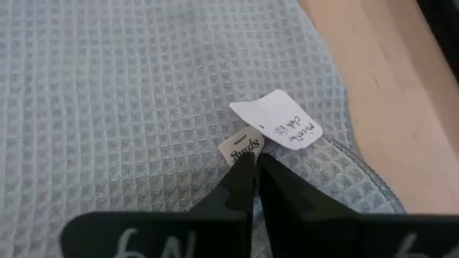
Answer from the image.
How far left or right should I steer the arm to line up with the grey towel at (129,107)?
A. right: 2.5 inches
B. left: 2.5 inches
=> B
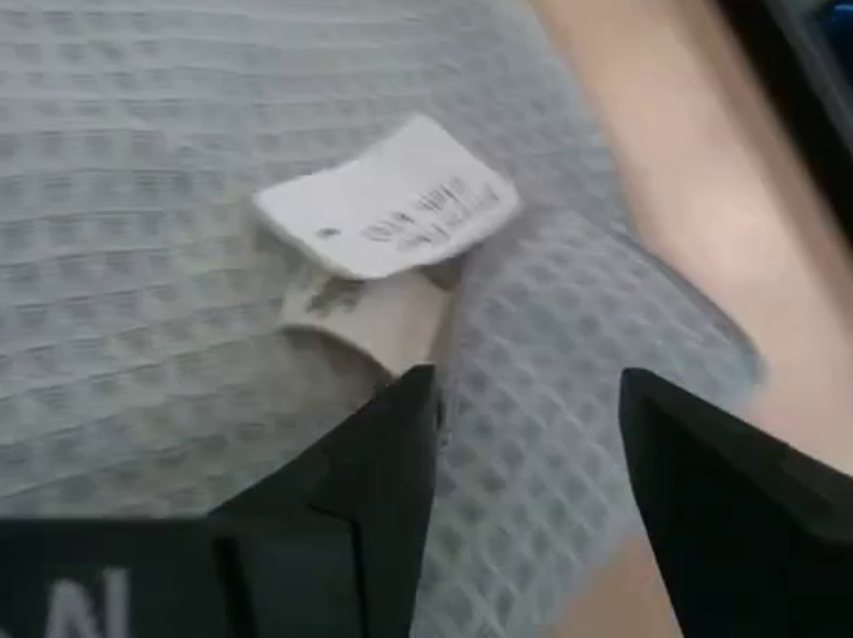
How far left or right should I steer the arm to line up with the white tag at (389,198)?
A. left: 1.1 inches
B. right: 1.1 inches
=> A
